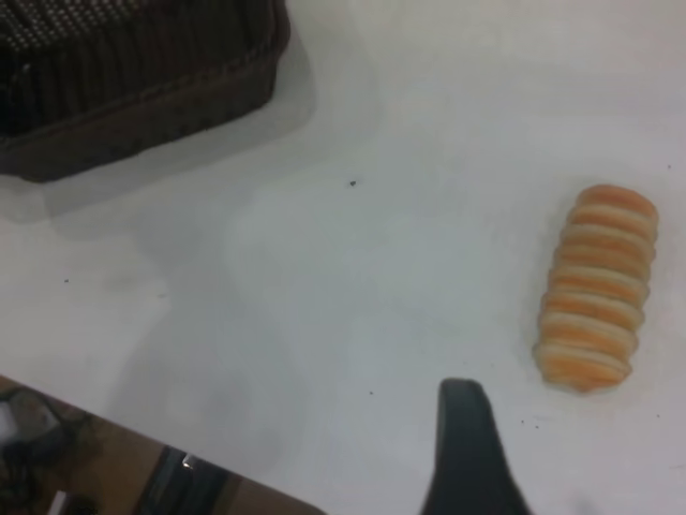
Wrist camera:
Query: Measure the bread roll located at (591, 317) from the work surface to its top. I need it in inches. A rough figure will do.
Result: 2 inches
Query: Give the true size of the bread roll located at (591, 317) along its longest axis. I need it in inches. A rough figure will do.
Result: 6 inches
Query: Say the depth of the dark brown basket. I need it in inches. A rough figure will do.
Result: 23 inches
